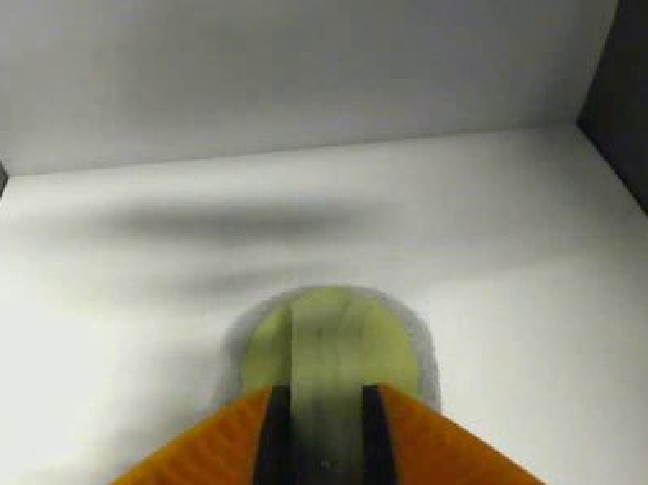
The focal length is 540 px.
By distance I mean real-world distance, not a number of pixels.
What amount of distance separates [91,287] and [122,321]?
0.03 metres

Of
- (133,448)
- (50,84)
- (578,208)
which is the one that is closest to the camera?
(133,448)

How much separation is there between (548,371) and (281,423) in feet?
0.45

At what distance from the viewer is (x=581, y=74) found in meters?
0.28

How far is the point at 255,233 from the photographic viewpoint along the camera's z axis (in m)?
0.26

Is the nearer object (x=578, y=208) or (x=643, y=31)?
(x=643, y=31)

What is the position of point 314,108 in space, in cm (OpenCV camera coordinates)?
(-0.5, -8.1, 27.2)

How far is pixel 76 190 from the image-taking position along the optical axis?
271 millimetres

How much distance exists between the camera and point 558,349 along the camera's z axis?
0.22 meters

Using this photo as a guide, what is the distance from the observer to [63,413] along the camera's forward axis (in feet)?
0.63

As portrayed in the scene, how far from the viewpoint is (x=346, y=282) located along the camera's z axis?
243mm

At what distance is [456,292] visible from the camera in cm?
24.3

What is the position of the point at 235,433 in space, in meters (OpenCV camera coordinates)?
(-0.022, 0.056, 0.125)

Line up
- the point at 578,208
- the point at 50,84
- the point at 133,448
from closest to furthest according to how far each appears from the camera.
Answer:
the point at 133,448 < the point at 50,84 < the point at 578,208

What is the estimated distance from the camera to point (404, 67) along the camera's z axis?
25.7 cm

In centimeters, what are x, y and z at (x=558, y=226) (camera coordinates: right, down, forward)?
(12.8, -0.6, 26.9)

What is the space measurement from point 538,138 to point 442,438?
10.05 inches

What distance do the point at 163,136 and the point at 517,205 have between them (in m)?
0.20

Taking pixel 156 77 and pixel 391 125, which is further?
pixel 391 125

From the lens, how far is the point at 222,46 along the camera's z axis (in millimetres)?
228

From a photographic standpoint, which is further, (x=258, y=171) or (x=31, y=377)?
(x=258, y=171)

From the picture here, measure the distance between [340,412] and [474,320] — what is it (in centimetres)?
10.4

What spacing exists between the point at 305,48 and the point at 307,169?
0.08m
